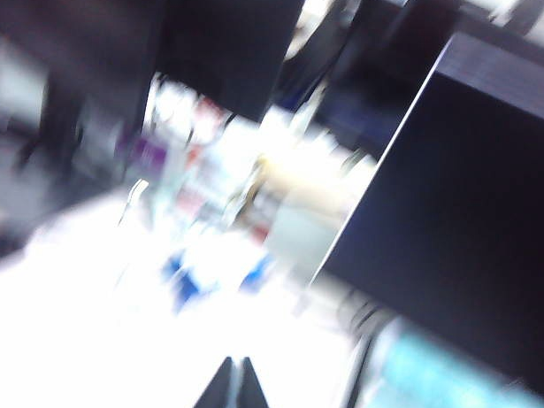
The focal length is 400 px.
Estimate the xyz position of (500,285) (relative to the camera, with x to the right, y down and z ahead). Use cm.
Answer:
(24.1, 8.6, 42.6)

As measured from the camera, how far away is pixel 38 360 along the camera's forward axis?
1.691ft

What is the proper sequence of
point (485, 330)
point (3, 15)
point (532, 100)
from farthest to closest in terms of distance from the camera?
point (3, 15), point (485, 330), point (532, 100)

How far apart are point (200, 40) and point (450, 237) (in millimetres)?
520

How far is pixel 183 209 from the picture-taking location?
80.9 cm

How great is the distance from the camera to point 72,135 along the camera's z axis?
29.24 inches

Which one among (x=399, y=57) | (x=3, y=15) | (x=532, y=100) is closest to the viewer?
(x=532, y=100)

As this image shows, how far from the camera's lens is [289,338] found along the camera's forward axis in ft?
2.188

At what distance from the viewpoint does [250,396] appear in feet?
0.268

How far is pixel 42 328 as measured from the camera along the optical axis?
1.805ft

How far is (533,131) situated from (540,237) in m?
0.106

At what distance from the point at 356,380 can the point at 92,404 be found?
0.353 meters

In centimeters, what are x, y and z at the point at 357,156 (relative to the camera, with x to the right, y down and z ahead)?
(17.4, -9.7, 81.2)

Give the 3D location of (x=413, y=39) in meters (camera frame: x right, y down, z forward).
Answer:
(0.239, -0.278, 0.682)

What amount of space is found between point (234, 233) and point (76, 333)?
34.1 centimetres

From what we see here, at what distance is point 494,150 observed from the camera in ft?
1.219

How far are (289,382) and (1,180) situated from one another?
0.613 metres

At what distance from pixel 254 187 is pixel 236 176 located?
0.075 metres

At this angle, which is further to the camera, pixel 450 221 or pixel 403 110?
pixel 403 110

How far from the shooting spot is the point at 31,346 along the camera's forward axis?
1.730 feet

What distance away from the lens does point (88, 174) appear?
0.820m

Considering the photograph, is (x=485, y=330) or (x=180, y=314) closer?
(x=485, y=330)

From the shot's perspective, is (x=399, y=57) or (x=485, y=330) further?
(x=399, y=57)
